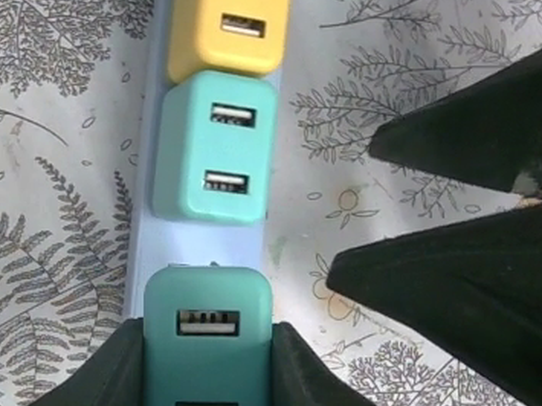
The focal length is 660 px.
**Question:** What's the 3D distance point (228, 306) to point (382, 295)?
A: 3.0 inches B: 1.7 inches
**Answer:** A

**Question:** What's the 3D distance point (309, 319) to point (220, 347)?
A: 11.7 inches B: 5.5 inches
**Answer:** B

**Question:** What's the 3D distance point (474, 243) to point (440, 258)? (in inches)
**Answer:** 0.4 inches

